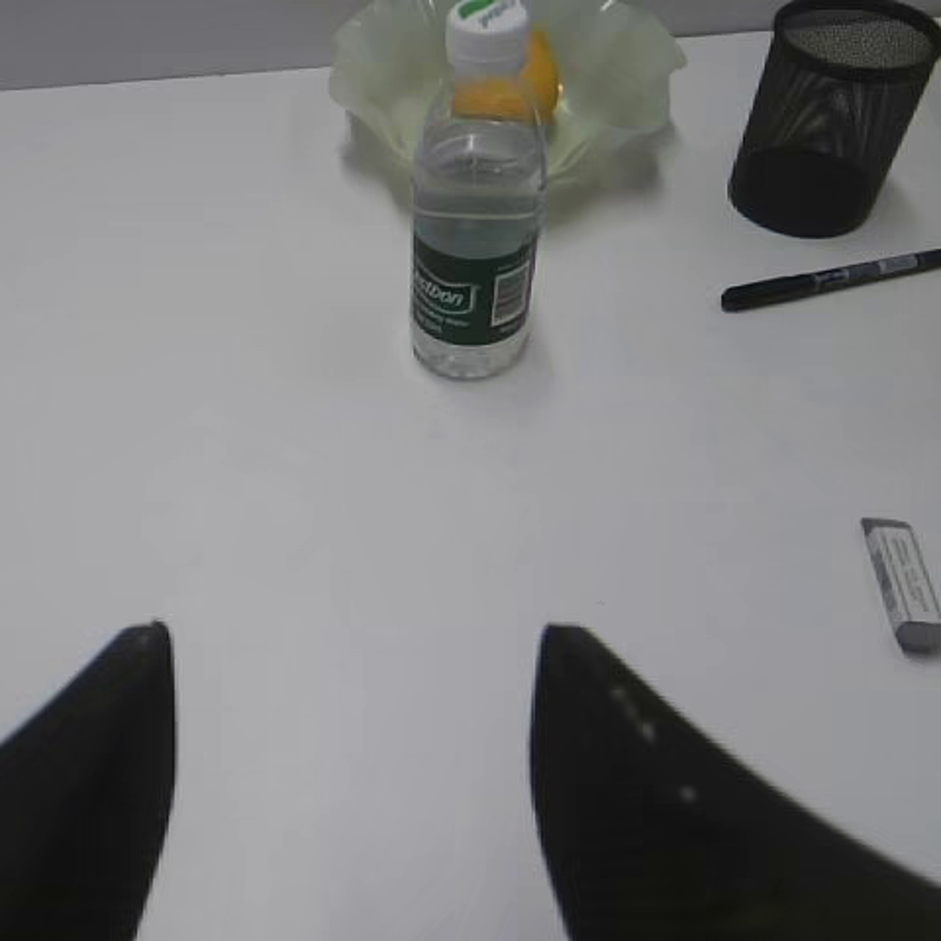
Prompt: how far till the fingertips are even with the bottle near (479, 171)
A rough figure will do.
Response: 311 mm

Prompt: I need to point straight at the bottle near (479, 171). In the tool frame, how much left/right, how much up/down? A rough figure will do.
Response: 57 mm to the right; 35 mm up

